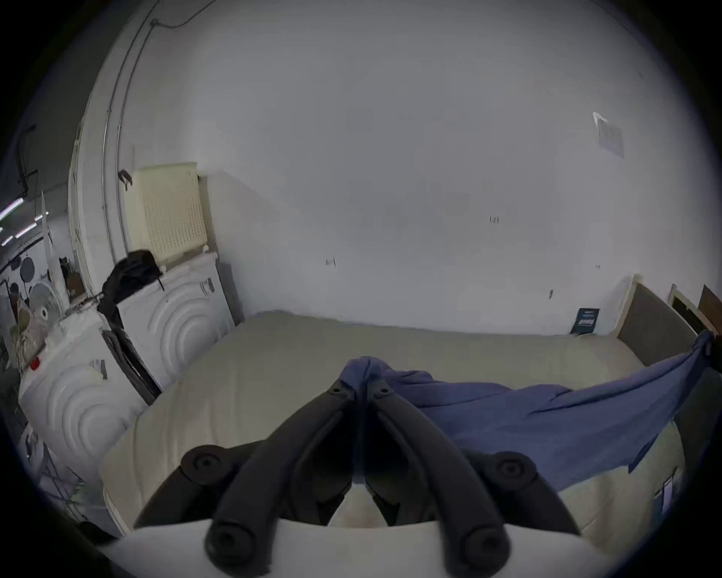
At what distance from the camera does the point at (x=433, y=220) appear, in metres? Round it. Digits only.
0.71
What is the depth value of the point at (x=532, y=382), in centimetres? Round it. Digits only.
51
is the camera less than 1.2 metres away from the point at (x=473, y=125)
Yes.
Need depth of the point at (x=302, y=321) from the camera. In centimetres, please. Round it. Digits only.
95
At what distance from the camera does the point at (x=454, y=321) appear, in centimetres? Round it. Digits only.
85
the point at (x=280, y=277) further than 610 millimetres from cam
Yes.
